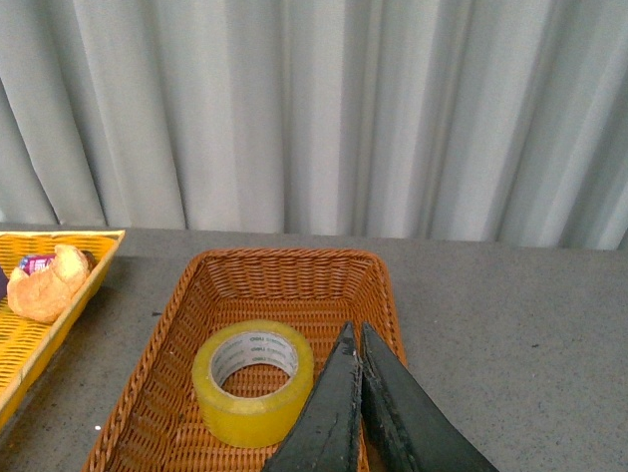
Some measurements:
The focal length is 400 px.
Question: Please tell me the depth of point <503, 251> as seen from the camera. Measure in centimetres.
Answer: 65.1 cm

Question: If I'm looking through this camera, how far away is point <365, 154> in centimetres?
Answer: 65.2 cm

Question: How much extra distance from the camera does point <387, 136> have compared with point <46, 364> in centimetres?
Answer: 20.4 cm

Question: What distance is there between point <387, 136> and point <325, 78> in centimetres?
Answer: 13.4 cm

